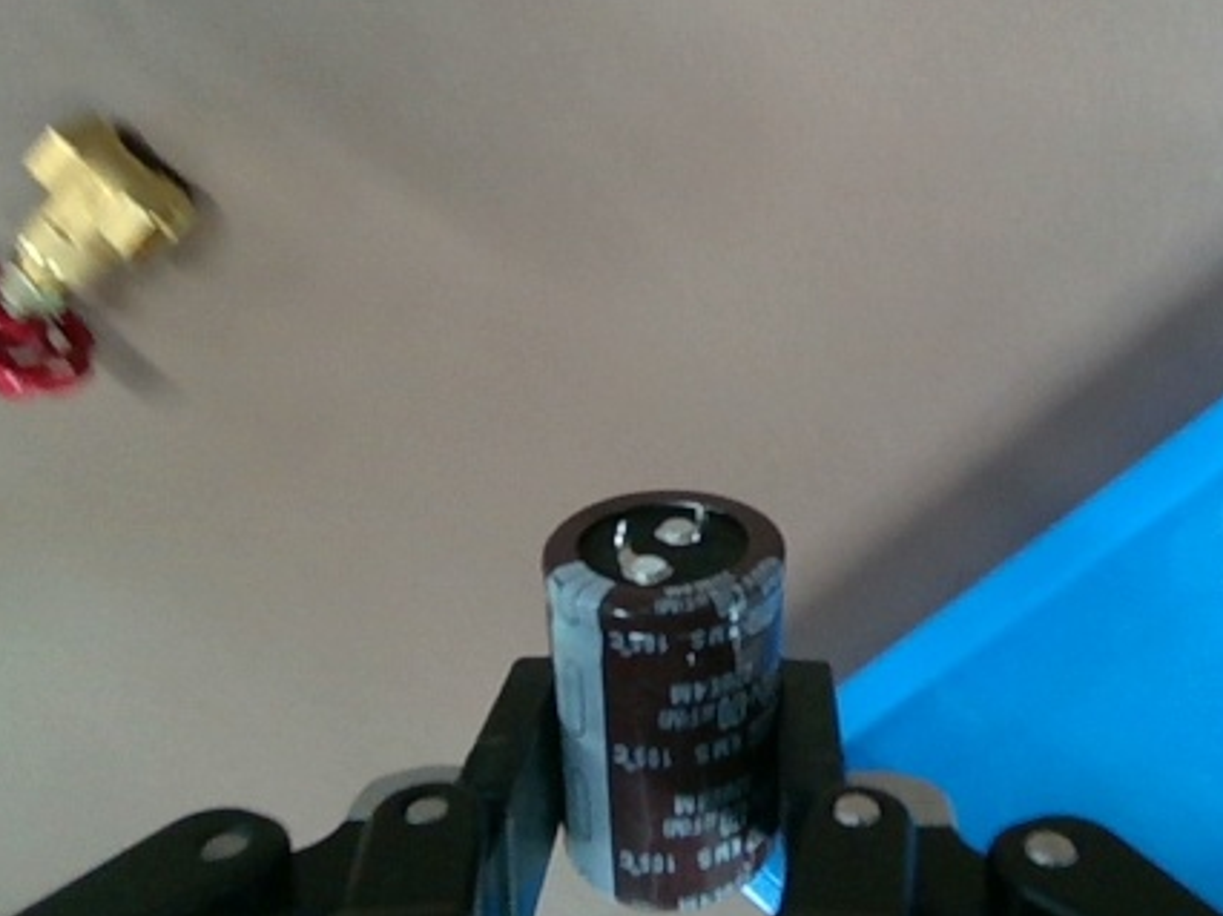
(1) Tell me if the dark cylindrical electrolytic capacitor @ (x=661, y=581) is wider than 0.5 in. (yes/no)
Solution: Yes
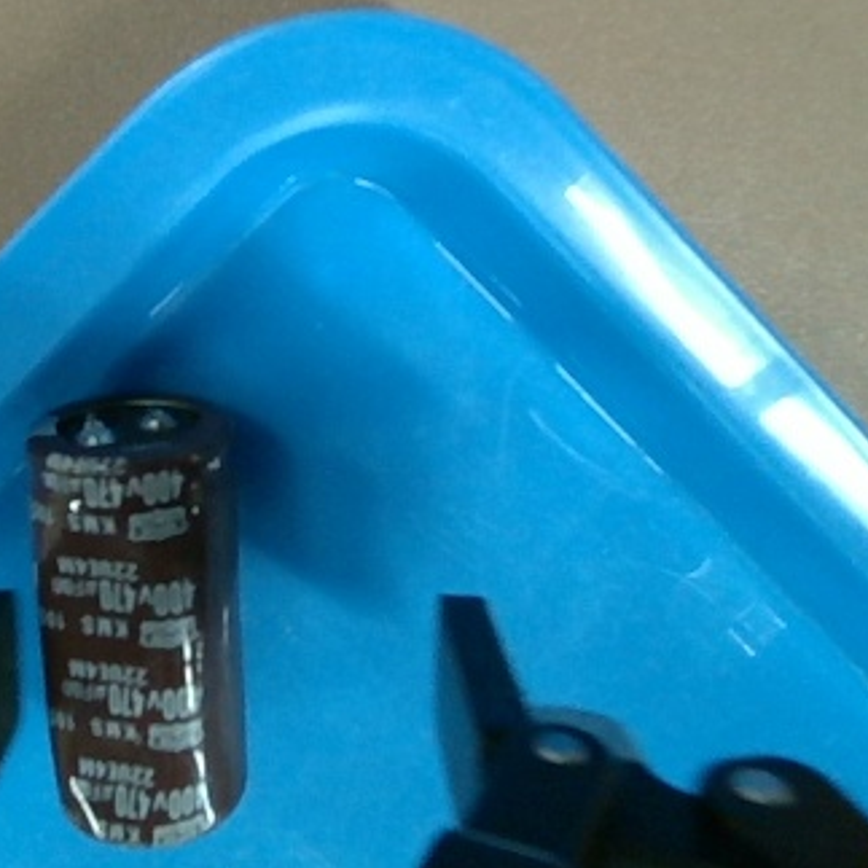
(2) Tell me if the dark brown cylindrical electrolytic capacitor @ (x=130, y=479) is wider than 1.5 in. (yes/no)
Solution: No
